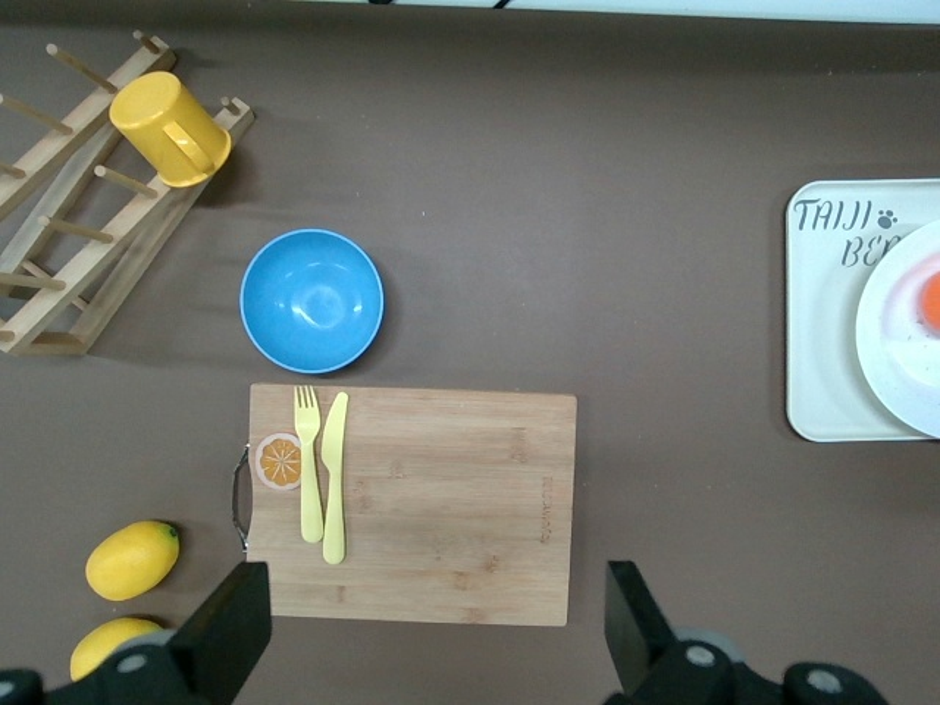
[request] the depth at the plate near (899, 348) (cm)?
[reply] 58.5 cm
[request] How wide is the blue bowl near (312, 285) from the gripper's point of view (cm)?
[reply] 13.2 cm
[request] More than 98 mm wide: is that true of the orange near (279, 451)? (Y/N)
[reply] N
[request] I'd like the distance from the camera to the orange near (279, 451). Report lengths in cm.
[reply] 57.5 cm
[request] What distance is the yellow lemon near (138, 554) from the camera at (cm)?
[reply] 54.5 cm
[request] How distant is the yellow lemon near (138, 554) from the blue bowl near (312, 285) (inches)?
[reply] 12.2 in
